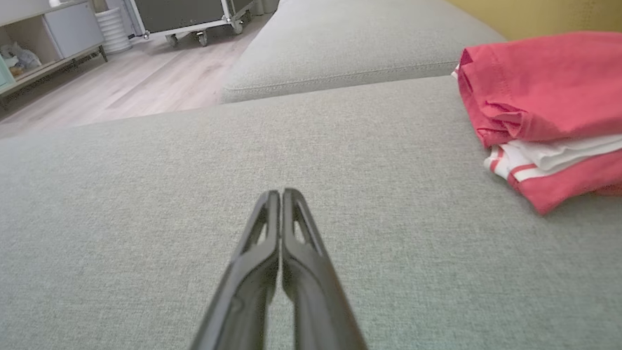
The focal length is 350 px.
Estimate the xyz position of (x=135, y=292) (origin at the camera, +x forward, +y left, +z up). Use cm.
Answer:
(19.8, 10.5, -7.1)

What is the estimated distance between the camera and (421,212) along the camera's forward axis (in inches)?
8.72

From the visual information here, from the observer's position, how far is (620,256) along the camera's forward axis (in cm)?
18.4

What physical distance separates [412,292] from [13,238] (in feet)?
0.983

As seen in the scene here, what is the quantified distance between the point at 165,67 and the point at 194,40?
76.2 cm

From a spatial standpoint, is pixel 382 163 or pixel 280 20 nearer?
pixel 382 163

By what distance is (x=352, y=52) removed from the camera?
0.629 m

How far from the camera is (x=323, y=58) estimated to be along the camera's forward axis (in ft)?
2.061

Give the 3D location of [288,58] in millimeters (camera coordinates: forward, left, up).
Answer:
(651, 43, 220)

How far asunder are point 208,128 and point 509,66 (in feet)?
0.917

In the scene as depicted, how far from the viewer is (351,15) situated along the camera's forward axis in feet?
2.667

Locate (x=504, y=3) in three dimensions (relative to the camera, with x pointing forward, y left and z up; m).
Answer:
(0.689, -0.371, 0.330)

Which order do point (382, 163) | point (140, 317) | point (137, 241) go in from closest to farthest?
point (140, 317), point (137, 241), point (382, 163)

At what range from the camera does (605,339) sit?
15.4 centimetres

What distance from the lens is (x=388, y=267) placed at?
193 mm

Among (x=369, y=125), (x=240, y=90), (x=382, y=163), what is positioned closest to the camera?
(x=382, y=163)

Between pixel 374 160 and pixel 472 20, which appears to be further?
pixel 472 20

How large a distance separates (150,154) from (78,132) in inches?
7.77

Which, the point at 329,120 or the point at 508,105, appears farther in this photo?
the point at 329,120

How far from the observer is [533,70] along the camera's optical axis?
26.3cm

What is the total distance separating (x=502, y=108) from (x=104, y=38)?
323.1cm

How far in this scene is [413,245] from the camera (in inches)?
7.98

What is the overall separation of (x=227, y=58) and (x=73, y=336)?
215.7 cm
